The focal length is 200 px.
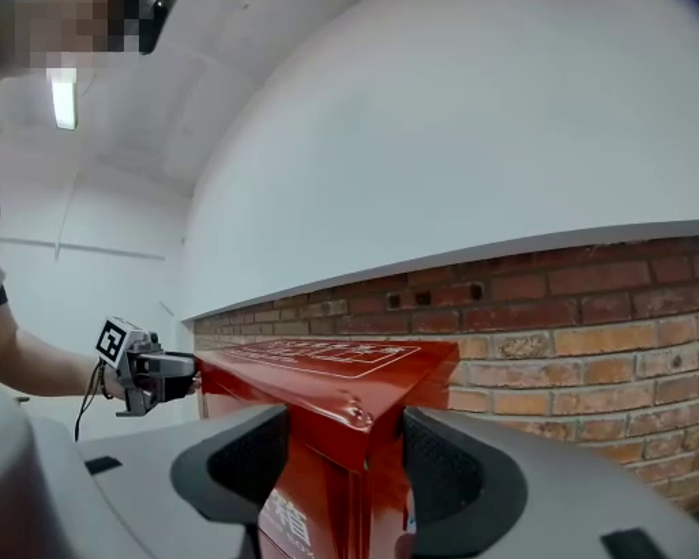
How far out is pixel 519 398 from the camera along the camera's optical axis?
309mm

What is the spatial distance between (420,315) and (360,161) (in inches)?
15.77

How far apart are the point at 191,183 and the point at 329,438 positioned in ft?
10.47

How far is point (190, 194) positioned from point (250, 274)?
249.5 cm

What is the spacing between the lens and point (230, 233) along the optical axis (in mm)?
975

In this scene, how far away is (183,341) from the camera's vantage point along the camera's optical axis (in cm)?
181.9

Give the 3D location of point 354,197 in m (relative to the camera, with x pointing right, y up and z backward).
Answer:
(0.013, 0.193, -0.469)

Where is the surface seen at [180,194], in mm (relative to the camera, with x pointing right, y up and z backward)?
(-2157, 1140, -2142)

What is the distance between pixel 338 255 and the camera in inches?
18.60

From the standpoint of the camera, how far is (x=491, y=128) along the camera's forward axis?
292mm

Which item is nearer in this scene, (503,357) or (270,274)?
(503,357)

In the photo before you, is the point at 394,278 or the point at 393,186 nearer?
the point at 393,186

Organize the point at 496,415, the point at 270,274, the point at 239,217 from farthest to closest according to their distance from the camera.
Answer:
the point at 239,217
the point at 270,274
the point at 496,415

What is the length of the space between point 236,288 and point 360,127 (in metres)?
0.77

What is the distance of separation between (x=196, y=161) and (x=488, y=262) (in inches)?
110.83

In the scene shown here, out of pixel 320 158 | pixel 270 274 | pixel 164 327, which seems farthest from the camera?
pixel 164 327

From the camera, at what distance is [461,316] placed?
412 millimetres

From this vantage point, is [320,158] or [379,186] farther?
[320,158]

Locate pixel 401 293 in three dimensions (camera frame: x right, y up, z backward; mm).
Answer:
(130, -35, -508)

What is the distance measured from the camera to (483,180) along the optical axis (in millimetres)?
298

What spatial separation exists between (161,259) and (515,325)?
294.7 centimetres

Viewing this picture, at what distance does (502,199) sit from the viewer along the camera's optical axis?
0.906 feet

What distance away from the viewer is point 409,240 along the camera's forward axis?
0.37 m
